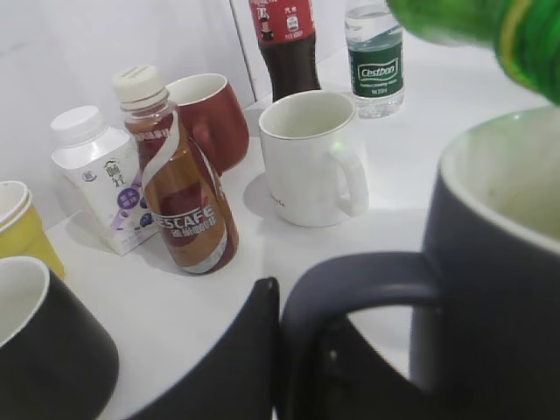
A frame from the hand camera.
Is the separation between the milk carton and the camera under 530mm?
yes

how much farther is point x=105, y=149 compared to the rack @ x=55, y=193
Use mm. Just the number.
no rack in view

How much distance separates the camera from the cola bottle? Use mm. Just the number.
424

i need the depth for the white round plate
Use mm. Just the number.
white round plate not visible

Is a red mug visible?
yes

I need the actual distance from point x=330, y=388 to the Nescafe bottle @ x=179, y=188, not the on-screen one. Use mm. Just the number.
248

